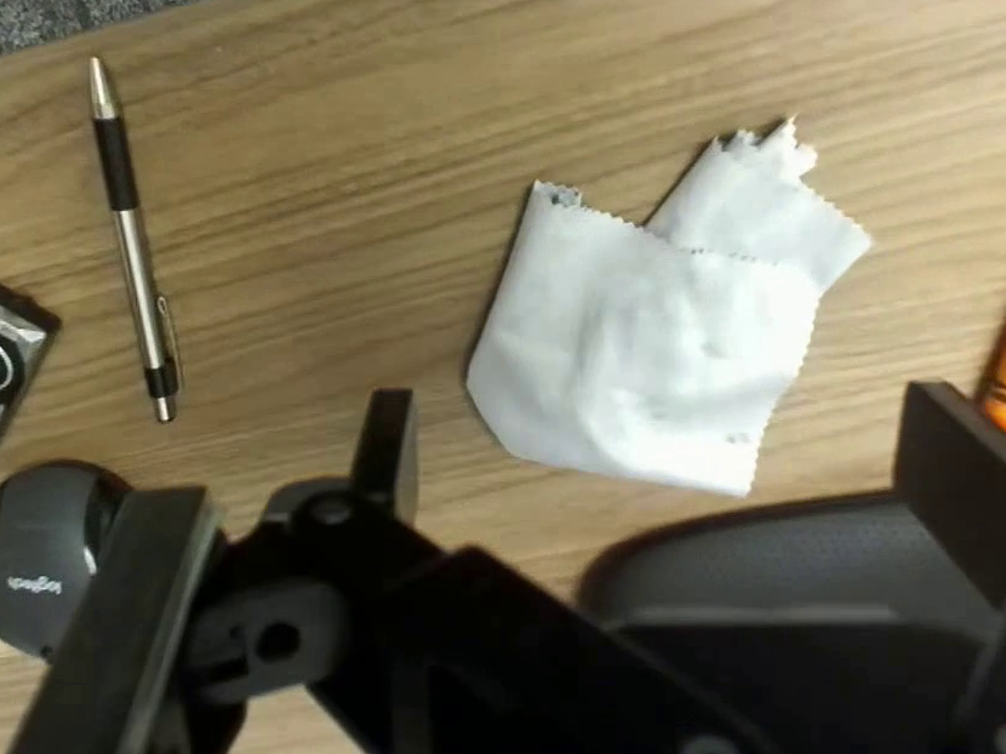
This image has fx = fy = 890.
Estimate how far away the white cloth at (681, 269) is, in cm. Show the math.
Physical span: about 12.2 cm
Edges: (608, 473), (728, 139)
Span in the image = sqrt((728 - 608)^2 + (473 - 139)^2) = 355 px
Depth = focal length * physical span / span in the image = 890 * 12.2 / 355 = 30.6 cm
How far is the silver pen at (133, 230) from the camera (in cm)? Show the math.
Physical span: about 12.7 cm
Edges: (98, 58), (172, 418)
Span in the image = sqrt((172 - 98)^2 + (418 - 58)^2) = 368 px
Depth = focal length * physical span / span in the image = 890 * 12.7 / 368 = 30.7 cm
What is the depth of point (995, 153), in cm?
27.6
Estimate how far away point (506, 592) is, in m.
0.091
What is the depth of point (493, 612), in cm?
8.8
